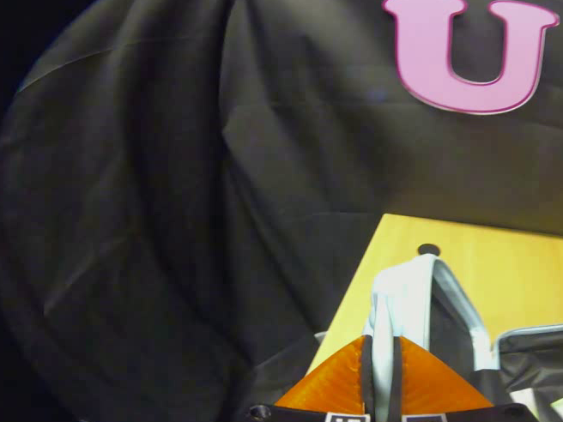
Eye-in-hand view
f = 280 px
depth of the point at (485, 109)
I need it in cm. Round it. 39 cm
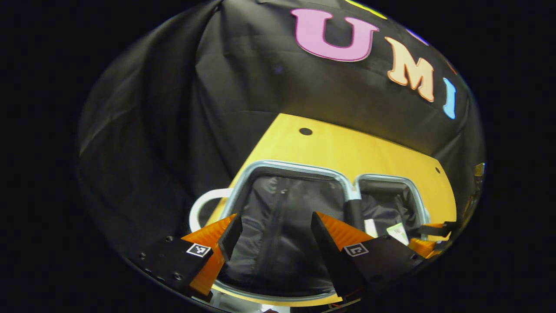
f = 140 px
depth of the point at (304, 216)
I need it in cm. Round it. 24 cm
